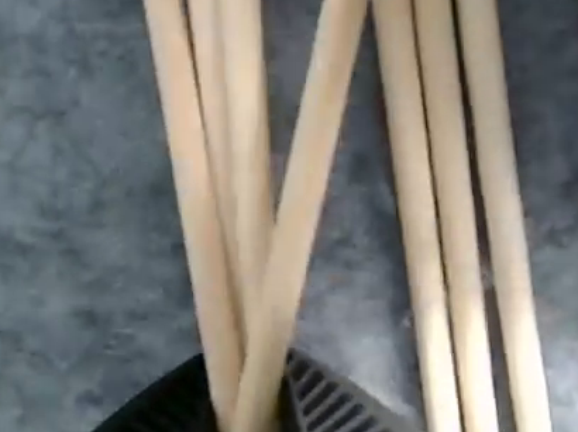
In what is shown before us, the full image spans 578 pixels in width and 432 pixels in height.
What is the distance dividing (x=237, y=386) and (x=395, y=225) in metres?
0.039

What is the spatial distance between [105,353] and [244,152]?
0.162 ft

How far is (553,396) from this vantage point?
11.6 centimetres

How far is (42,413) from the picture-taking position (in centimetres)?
12.4

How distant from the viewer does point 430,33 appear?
0.100 m

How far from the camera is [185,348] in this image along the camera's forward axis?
0.118 metres

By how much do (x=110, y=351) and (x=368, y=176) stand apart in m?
0.058

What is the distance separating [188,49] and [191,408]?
59mm

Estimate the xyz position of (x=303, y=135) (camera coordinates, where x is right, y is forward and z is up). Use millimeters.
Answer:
(2, 99, 12)

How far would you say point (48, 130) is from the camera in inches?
4.26

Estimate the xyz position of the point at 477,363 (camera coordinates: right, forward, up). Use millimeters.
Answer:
(33, 111, -26)

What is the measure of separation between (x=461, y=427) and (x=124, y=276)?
0.227ft

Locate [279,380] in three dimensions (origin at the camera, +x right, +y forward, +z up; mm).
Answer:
(-2, 108, -28)

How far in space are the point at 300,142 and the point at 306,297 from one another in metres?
0.030

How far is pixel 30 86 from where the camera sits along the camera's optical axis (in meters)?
0.106

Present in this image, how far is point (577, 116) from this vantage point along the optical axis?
0.336ft

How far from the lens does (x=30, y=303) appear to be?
4.62 inches

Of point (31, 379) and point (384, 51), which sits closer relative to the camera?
point (384, 51)

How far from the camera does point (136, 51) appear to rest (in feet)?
0.341
